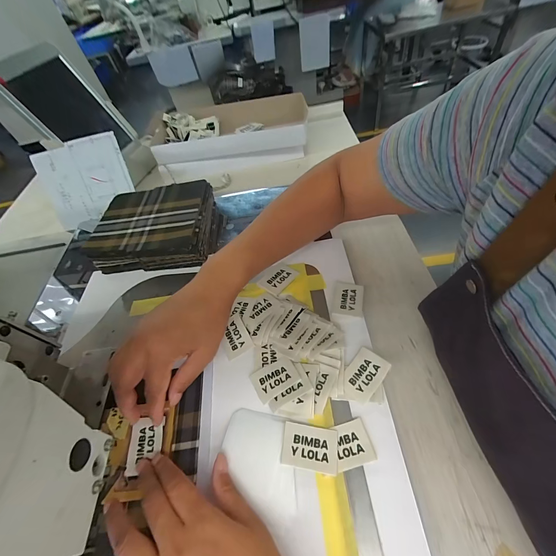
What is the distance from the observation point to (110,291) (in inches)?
15.83

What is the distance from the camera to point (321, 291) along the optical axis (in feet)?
1.140

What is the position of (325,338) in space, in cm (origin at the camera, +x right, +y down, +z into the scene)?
(5.3, 6.7, 30.0)

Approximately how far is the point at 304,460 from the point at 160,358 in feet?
0.511

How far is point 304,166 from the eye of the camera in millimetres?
565

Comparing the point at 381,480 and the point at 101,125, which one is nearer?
the point at 381,480

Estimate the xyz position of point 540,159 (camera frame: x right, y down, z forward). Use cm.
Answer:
(17.1, -7.7, 17.6)

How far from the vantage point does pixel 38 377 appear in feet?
0.915

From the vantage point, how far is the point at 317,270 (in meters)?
0.370

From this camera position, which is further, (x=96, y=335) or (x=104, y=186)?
(x=104, y=186)

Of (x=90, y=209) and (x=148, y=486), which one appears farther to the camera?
(x=90, y=209)

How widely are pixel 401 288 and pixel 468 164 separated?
16.9 centimetres

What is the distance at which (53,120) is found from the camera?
582mm

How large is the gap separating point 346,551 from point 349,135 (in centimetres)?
76.3

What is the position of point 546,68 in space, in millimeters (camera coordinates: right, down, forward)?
(168, -131, 169)

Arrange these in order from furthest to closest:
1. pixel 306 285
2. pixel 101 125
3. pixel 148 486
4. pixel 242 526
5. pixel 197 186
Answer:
pixel 101 125
pixel 197 186
pixel 306 285
pixel 148 486
pixel 242 526

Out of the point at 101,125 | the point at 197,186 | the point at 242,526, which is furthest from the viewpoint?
the point at 101,125

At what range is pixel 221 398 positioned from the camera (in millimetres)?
286

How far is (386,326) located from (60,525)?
1.059 ft

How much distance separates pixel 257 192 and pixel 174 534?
0.450 metres

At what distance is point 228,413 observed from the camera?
0.276m

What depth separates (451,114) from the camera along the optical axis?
0.222 meters

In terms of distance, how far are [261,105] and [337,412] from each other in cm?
61.4
